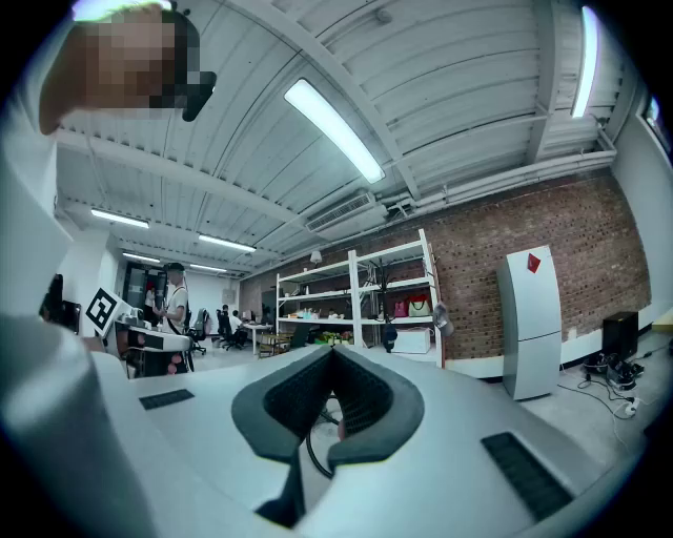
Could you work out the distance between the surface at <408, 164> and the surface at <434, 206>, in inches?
Looks like 28.1 inches.
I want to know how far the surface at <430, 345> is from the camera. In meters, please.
I'd estimate 1.765 meters.
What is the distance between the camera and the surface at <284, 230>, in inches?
Somewhere near 137.9 inches.
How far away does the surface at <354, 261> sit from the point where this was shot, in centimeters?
Its depth is about 227.3 centimeters.
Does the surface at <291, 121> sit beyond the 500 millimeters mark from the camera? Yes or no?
Yes.
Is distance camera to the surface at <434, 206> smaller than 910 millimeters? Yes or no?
No.
